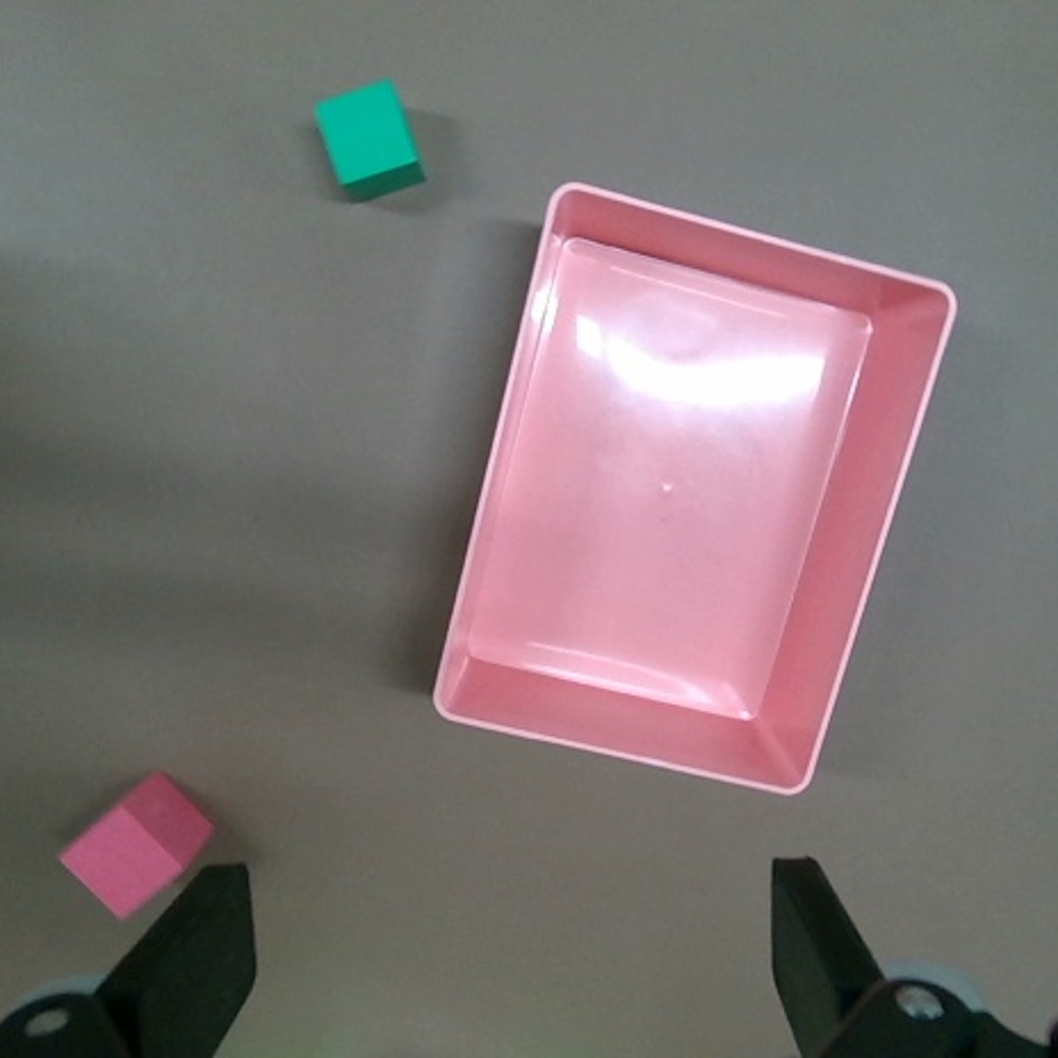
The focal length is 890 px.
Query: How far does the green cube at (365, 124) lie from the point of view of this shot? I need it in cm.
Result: Roughly 52 centimetres.
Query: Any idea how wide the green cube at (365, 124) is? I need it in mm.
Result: About 49 millimetres across.
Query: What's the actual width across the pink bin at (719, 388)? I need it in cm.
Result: 25 centimetres, roughly.
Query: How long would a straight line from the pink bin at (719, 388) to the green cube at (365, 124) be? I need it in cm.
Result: Estimated: 28 centimetres.
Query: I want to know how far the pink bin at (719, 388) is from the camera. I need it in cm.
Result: About 60 centimetres from the camera.
